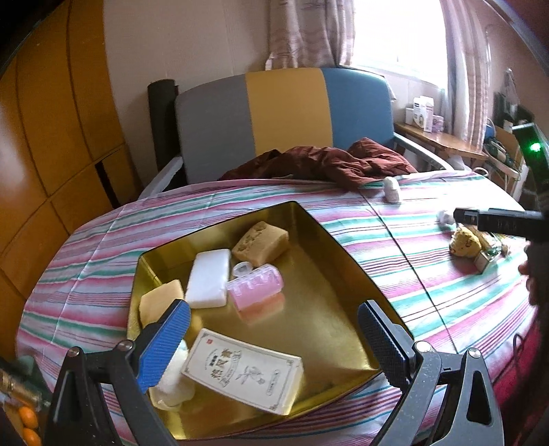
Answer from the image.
<question>What is the depth value of the pink ribbed case seen at 255,286 (cm)?</question>
<answer>24.4 cm</answer>
<question>Distance between the printed cream box seen at 243,370 and the dark red cloth seen at 329,161 please
Use cm.</question>
<answer>43.4 cm</answer>
<question>camera to the pale yellow block seen at 159,302 longer than camera to the tan sponge-like block seen at 260,243?</question>
<answer>No</answer>
<question>What's the camera depth reading for the gold tin tray seen at 320,291 (cm)?</question>
<answer>26.5 cm</answer>
<question>How far is the dark red cloth seen at 329,161 from where the picture was taken (cm)?</question>
<answer>43.9 cm</answer>
